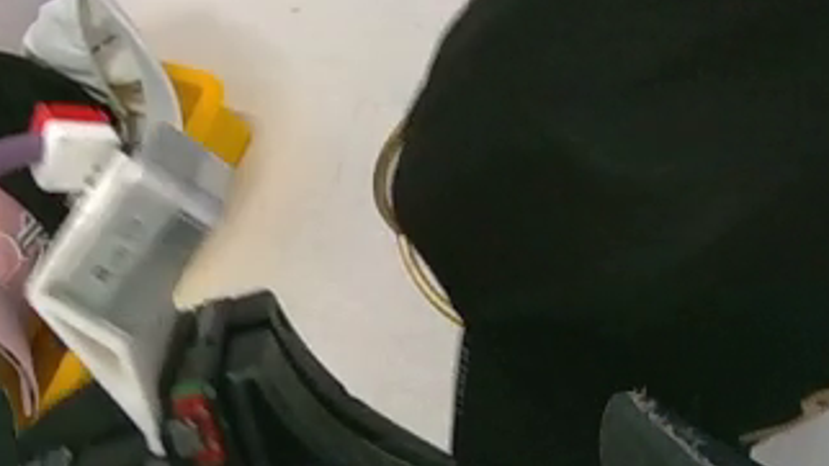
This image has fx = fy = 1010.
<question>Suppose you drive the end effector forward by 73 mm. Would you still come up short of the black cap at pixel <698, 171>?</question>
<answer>Yes.</answer>
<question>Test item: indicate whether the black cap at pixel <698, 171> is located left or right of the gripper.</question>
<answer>Right.</answer>
